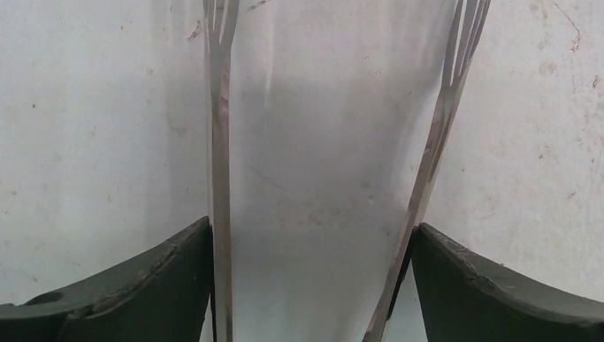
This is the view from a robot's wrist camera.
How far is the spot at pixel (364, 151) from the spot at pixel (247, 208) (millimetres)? The real-world distance between the spot at pixel (364, 151) and the spot at pixel (247, 208) is approximately 54 mm.
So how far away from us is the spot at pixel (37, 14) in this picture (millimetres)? From the lens, the spot at pixel (37, 14) is about 174 mm away.
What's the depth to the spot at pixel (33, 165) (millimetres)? The distance between the lens and the spot at pixel (33, 165) is 163 mm.
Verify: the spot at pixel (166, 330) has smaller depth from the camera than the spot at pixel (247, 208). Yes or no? Yes.
